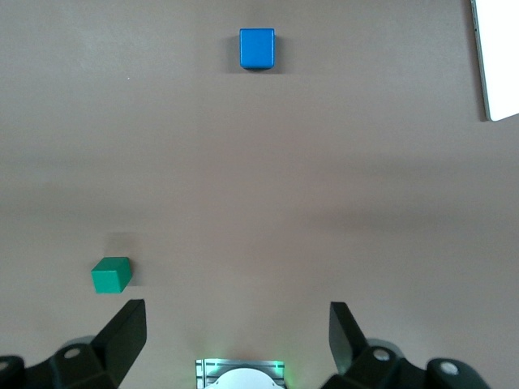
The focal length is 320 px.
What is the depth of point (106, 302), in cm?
64.3
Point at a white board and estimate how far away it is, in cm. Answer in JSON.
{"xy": [496, 57], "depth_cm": 48.7}
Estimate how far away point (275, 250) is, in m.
0.60
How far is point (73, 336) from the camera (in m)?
0.67
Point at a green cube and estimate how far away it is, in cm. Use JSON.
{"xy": [110, 275], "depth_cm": 56.6}
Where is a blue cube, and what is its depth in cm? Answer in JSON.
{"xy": [257, 48], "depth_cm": 44.2}
